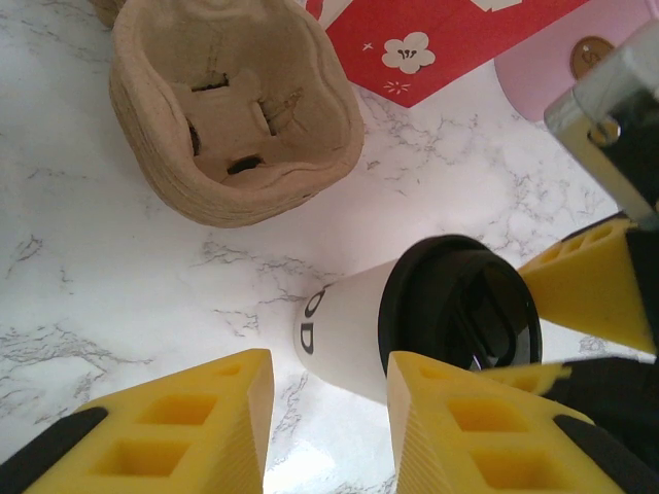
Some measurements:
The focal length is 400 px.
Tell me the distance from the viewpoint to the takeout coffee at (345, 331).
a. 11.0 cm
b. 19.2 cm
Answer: b.
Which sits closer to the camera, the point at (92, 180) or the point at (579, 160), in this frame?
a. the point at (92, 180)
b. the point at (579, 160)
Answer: b.
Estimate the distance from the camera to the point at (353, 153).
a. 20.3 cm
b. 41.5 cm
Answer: a.
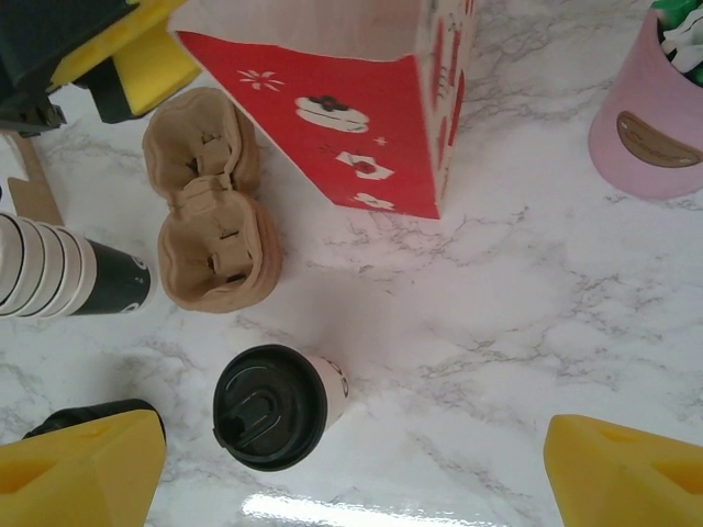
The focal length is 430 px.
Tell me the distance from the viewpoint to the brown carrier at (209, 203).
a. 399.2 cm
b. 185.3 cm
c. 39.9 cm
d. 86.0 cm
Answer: c.
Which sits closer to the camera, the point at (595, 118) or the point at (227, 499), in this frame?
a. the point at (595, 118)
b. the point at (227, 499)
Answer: a.
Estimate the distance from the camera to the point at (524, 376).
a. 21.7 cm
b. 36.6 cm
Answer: b.
